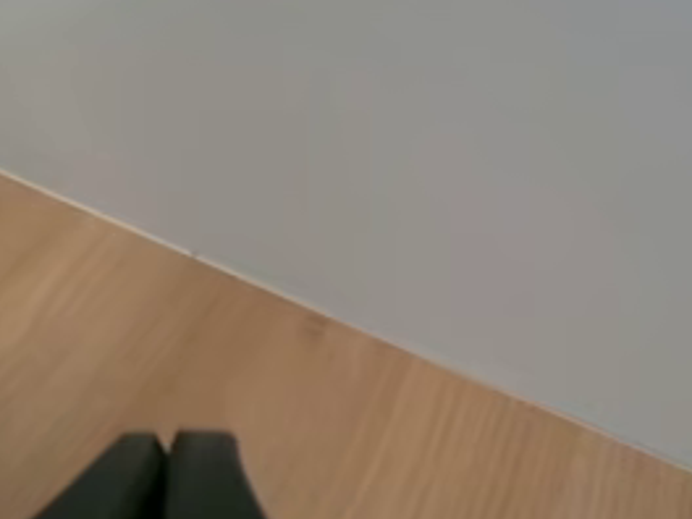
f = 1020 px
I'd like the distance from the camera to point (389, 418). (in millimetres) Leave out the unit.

458

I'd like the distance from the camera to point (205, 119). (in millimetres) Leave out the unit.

452

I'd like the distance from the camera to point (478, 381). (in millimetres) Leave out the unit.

482

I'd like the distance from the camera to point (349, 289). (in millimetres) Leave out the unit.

481

